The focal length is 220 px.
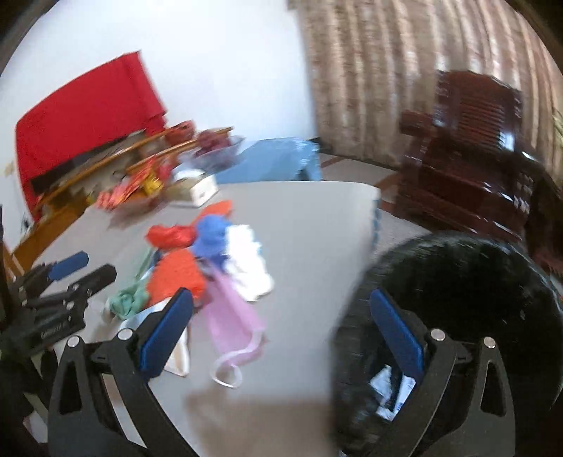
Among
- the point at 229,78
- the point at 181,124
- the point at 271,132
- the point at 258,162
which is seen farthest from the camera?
the point at 271,132

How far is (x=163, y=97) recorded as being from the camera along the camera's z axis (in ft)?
4.33

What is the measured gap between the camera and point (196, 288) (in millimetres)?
226

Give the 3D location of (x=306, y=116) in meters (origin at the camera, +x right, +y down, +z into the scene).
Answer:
(0.287, -1.370, 2.321)

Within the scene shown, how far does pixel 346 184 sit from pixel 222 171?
44.6 centimetres

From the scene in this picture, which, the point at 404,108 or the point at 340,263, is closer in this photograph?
the point at 340,263

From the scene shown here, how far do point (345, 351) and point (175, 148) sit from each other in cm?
148.6

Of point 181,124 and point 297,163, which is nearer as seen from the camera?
point 297,163

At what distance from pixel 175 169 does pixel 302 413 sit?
62.6 cm

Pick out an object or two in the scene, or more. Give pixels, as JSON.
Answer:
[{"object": "dark carved wooden armchair", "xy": [468, 147]}]

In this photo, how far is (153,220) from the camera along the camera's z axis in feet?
1.64

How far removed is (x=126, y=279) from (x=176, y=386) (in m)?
0.25

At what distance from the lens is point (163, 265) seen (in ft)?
0.79

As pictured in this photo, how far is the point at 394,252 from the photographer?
0.24 m

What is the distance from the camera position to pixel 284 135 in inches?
88.74

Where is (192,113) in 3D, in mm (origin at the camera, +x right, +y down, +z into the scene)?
(-779, -1016, 1549)

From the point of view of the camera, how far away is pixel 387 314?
0.282ft

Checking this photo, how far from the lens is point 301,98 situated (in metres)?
2.17
